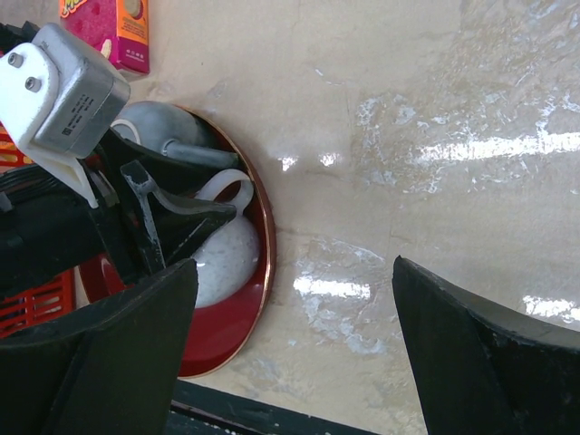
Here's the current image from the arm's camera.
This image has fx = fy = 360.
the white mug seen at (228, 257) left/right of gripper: left
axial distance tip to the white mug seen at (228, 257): 8.7 cm
